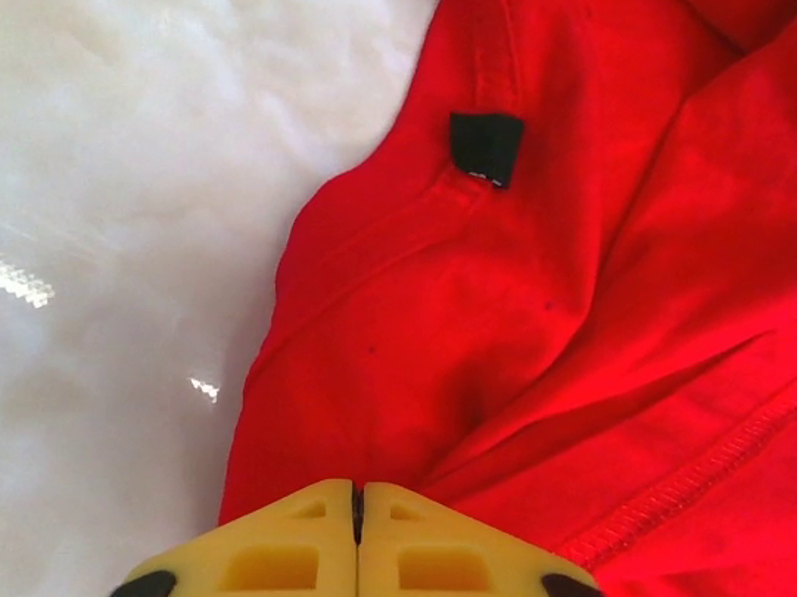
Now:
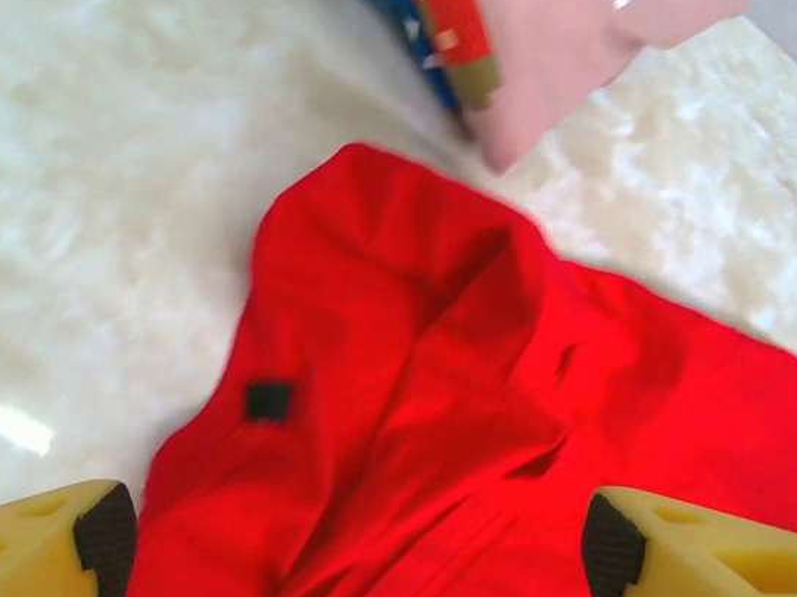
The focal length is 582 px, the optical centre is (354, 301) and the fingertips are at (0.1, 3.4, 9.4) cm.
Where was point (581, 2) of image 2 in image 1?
out of view
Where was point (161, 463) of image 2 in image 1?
[311, 226]
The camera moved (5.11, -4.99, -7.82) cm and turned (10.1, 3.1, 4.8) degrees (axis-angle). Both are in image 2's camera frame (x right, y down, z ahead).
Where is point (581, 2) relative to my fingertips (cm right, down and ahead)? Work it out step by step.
In image 1: out of view, so can't triangulate
Depth ≈ 23.3 cm
Right of the camera ≈ 9.2 cm
Down from the camera ≈ -12.1 cm
Offset = (right, down, depth) − fingertips = (9.2, -12.1, 23.3) − (0.1, 3.4, 9.4) = (9.1, -15.5, 13.9) cm
Is that point where the fingertips would close? no
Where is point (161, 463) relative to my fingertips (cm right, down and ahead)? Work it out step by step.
In image 1: (311, 226)
Lens distortion: small
Corrected for the turn = (311, 226) rotated by (-10.1, -3.1, -4.8) degrees = (278, 334)
Parallax in y = 334 − 463 = -129 px
Pixels from centre = 334 − 301 = 33 px
Depth = (focal length × move down − pixels from centre × move ahead) ÷ parallax = (582 × (-4.99) − 33 × (-7.82)) ÷ (-129) = (-2904.18 − (-258.06)) ÷ (-129) = -2646.12 ÷ (-129) = 20.5 cm
Right of the camera = (x − centre x) × depth ÷ focal length = (161 − 354) × 20.5 ÷ 582 = -6.8 cm
Down from the camera = (y − centre y) × depth ÷ focal length = (463 − 301) × 20.5 ÷ 582 = 5.7 cm
Offset = (right, down, depth) − fingertips = (-6.8, 5.7, 20.5) − (0.1, 3.4, 9.4) = (-6.9, 2.3, 11.1) cm
Is that point where the fingertips would close? no
